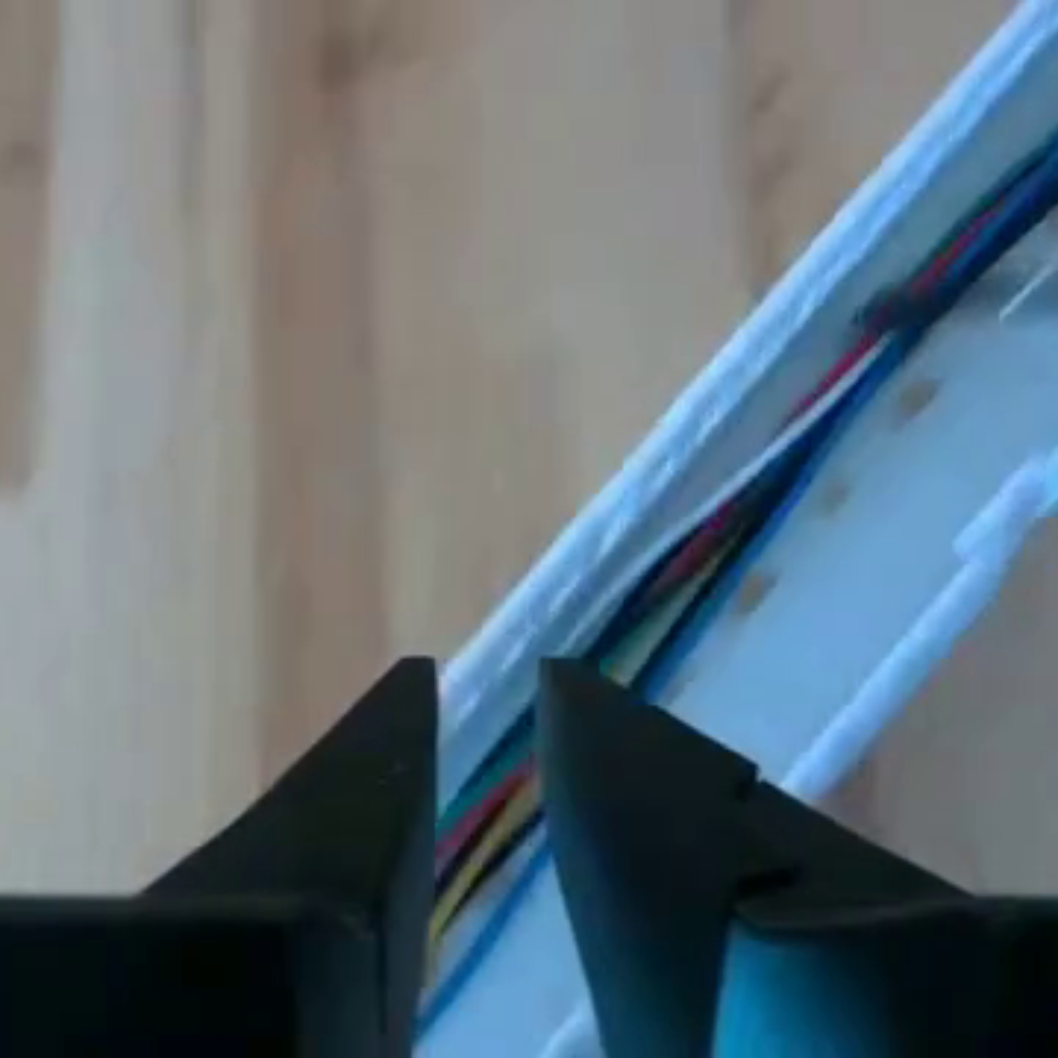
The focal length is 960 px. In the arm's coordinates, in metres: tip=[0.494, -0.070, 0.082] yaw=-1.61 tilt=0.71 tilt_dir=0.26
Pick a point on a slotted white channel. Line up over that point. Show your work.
Slotted white channel: at (1006, 412)
Where the gripper would land: (554, 766)
Offset right in the image ≈ 0.092 m
Offset up in the image ≈ 0.065 m
Image right, in the arm's axes = (cos(yaw), sin(yaw)) = (cos(-1.61), sin(-1.61)) = (-0.039, -0.999)
Image up, in the arm's axes = (-sin(yaw), cos(yaw)) = (0.999, -0.039)
Move = offset right * image right + offset up * image up = 0.092 * (-0.039, -0.999) + 0.065 * (0.999, -0.039) = (0.061, -0.094) m
Target = tip + move = (0.494, -0.070) + (0.061, -0.094) = (0.555, -0.164) m
Distance to move = sqrt(0.061^2 + (-0.094)^2) = 0.112 m
Lined up before moving (within 0.02 m)? 0.112 >= 0.02, so no
